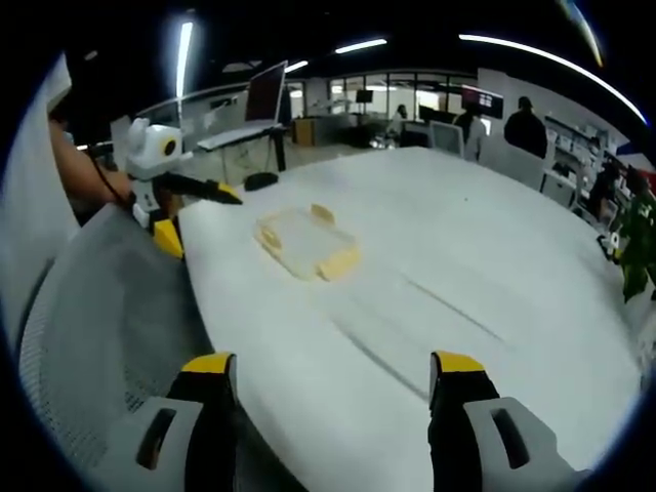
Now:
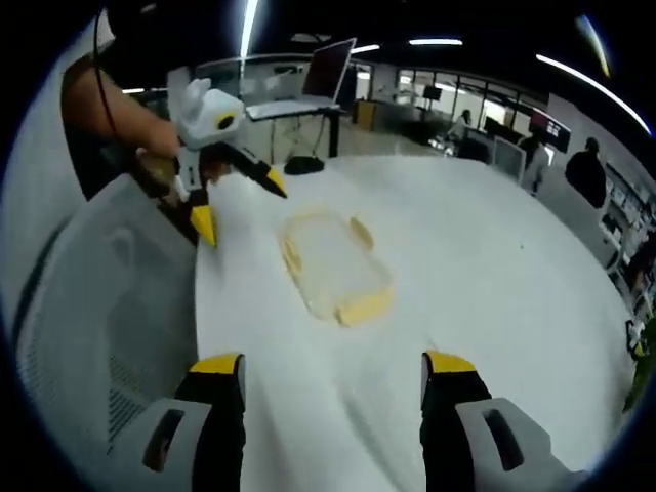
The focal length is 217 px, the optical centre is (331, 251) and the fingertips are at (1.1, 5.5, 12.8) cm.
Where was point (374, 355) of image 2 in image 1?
[359, 294]
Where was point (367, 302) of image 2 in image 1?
[341, 260]
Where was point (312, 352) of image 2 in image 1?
[305, 304]
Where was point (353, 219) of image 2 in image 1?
[313, 206]
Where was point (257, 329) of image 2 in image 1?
[255, 300]
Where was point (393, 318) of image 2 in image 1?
[366, 267]
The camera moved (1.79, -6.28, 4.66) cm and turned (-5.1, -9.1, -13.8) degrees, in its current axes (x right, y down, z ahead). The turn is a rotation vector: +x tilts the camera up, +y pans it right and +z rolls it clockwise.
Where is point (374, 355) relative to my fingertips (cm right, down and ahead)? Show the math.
Match in image 1: (359, 294)
Lens distortion: too large to triangulate
Depth by eye ≈ 19.3 cm
Right of the camera ≈ 4.3 cm
Down from the camera ≈ 10.2 cm
Offset = (right, down, depth) − fingertips = (4.3, 10.2, 19.3) − (1.1, 5.5, 12.8) = (3.2, 4.7, 6.5) cm
Between the fingers? no
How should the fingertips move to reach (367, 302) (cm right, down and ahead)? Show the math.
Match in image 1: (341, 260)
Lens distortion: small
With the camera's turn undone = (341, 260) rotated by (5.1, 9.1, 13.8) degrees = (376, 247)
Parallax in y = 247 − 302 = -55 px
Pixels from centre = 247 − 251 = -4 px
Depth = (focal length × move down − pixels from centre × move ahead) ÷ parallax = (217 × (-6.28) − (-4) × 4.66) ÷ (-55) = (-1362.76 − (-18.64)) ÷ (-55) = -1344.12 ÷ (-55) = 24.4 cm
Right of the camera ≈ 4.1 cm
Down from the camera ≈ 5.9 cm
Offset = (right, down, depth) − fingertips = (4.1, 5.9, 24.4) − (1.1, 5.5, 12.8) = (3.0, 0.4, 11.6) cm
Between the fingers? no
